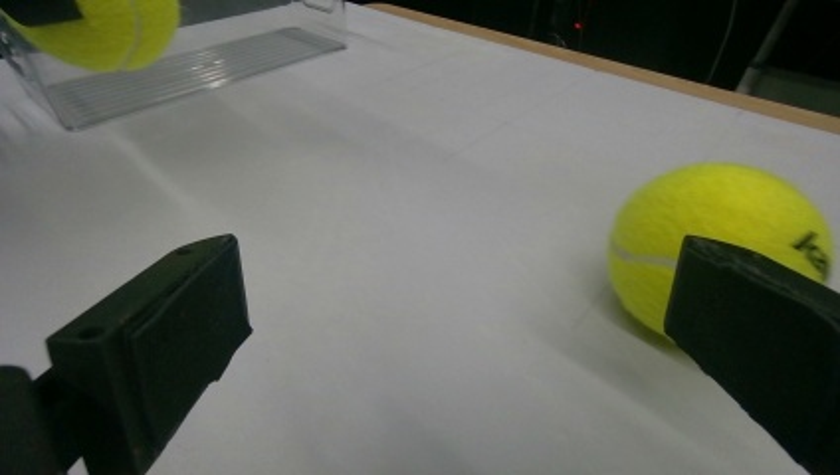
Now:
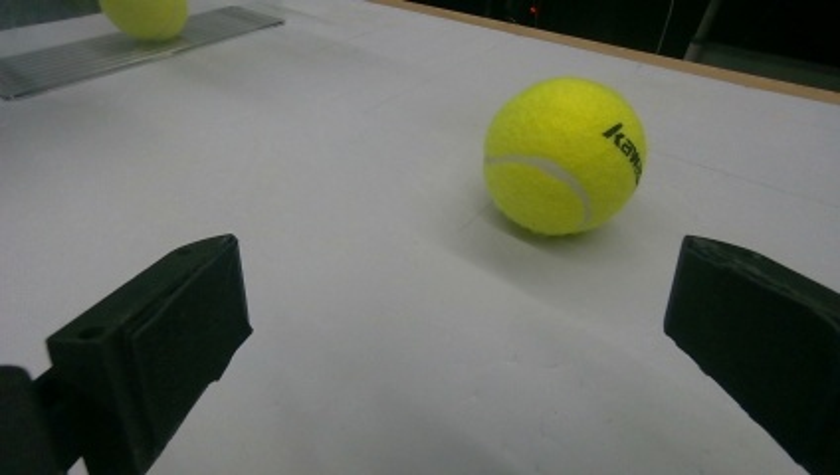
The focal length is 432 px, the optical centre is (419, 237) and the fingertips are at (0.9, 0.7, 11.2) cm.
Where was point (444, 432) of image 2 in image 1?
out of view
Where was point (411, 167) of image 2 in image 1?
[505, 236]
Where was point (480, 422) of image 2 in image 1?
out of view
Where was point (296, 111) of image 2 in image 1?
[367, 156]
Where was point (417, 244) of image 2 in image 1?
[526, 343]
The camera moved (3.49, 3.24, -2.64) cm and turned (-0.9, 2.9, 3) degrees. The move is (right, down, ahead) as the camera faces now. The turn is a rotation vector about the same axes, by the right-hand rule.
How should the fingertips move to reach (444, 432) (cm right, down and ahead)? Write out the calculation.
Match in image 1: out of view, so can't triangulate
Estimated depth: about 13.0 cm
Right of the camera = (x - centre x) * depth / focal length = (444 - 419) * 13.0 / 432 = 0.8 cm
Down from the camera = (y - centre y) * depth / focal length = (432 - 237) * 13.0 / 432 = 5.9 cm
From the fingertips = (right, down, depth) - fingertips = (0.8, 5.9, 13.0) - (0.9, 0.7, 11.2) = (-0.1, 5.2, 1.8) cm
Is that point where the fingertips would close? no
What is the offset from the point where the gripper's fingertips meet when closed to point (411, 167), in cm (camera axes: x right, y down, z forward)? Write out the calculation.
Match in image 1: (505, 236)
Lens distortion: small
Corrected for the turn = (505, 236) rotated by (0.9, -2.9, -3) degrees = (482, 225)
Disparity in x = 482 - 411 = 71 px
Pixels from centre = 482 - 419 = 63 px
Depth = (focal length * move right - pixels from centre * move ahead) / disparity = (432 * 3.49 - 63 * (-2.64)) / 71 = (1507.68 - (-166.32)) / 71 = 1674 / 71 = 23.6 cm
Right of the camera = (x - centre x) * depth / focal length = (411 - 419) * 23.6 / 432 = -0.4 cm
Down from the camera = (y - centre y) * depth / focal length = (167 - 237) * 23.6 / 432 = -3.8 cm
From the fingertips = (right, down, depth) - fingertips = (-0.4, -3.8, 23.6) - (0.9, 0.7, 11.2) = (-1.3, -4.5, 12.4) cm
Is that point where the fingertips would close? no
